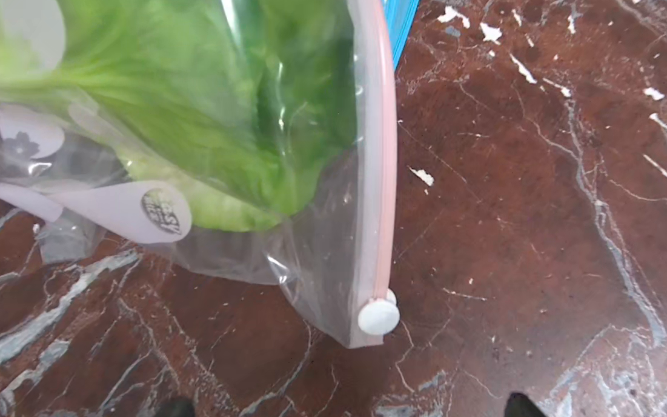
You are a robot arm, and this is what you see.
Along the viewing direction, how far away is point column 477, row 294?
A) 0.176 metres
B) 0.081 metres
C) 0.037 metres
A
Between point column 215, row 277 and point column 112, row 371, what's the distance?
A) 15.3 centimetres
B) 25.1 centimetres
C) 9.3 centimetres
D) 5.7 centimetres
D
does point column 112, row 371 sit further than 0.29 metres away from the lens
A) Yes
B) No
B
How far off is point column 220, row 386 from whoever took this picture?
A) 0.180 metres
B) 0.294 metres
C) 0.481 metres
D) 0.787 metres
A
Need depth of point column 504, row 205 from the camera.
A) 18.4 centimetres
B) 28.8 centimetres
A
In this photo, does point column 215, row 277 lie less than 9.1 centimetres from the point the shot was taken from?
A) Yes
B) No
B
